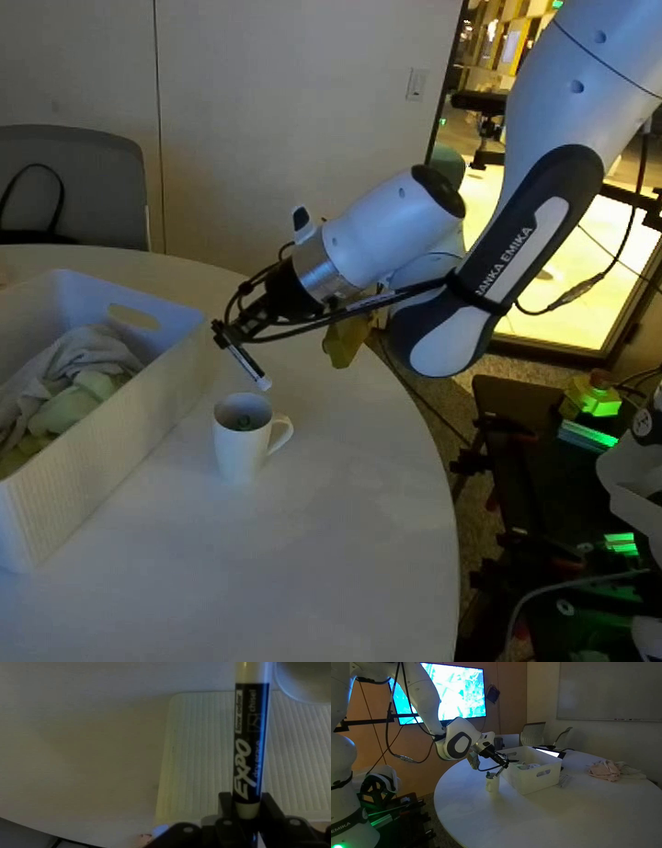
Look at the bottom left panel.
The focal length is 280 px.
[request] Depth-wise, the marker @ (x=250, y=729) or the surface at (x=166, y=786): which comes first? Answer in JSON.
[reply] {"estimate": "marker @ (x=250, y=729)"}
[request] How far is the surface at (x=39, y=706) from me, looking through this camera? I need it in cm. Answer in JSON.
[reply] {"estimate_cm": 35.7}
[request] Looking at this photo, is the surface at (x=66, y=710) or the surface at (x=320, y=725) farther from where the picture was taken? Answer in JSON.
[reply] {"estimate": "surface at (x=66, y=710)"}
[request] Find the depth of the surface at (x=248, y=696). I need it in cm. Answer in JSON.
[reply] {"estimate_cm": 12.7}
[request] From this vantage point, how far off is the surface at (x=294, y=761)? I need it in cm. Answer in JSON.
[reply] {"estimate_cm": 24.5}
